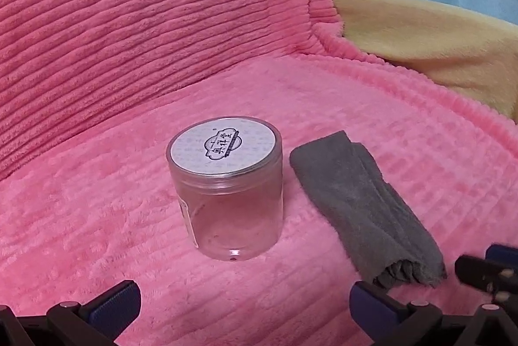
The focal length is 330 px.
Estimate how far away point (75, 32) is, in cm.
36.6
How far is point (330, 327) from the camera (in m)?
0.204
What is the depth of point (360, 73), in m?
0.510
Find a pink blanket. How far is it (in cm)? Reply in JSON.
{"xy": [54, 53], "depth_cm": 36.0}
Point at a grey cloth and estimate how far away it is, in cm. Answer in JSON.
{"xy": [385, 240], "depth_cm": 20.6}
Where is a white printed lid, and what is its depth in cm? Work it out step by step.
Pixel: (222, 146)
Edges: (171, 146), (274, 146)
Apparent size = 274 - 171 = 103 px
Real size ≈ 7.8 cm
Distance = focal length * real size / apparent size = 330 * 7.8 / 103 = 25.0 cm
